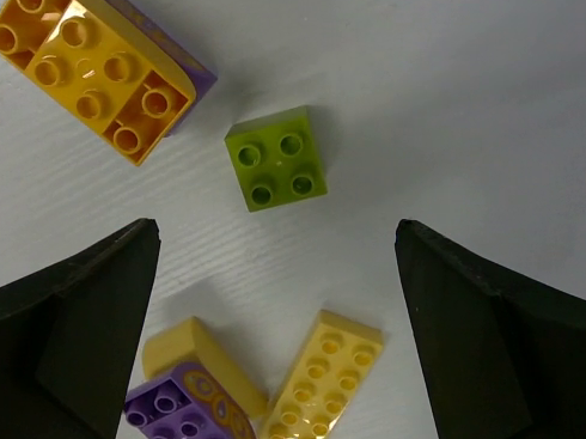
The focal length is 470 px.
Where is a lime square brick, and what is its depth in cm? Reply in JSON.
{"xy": [272, 148], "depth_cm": 17.4}
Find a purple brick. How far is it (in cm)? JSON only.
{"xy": [181, 410], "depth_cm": 19.5}
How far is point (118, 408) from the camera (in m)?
0.116
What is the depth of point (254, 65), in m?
0.183
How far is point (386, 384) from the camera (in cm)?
23.0
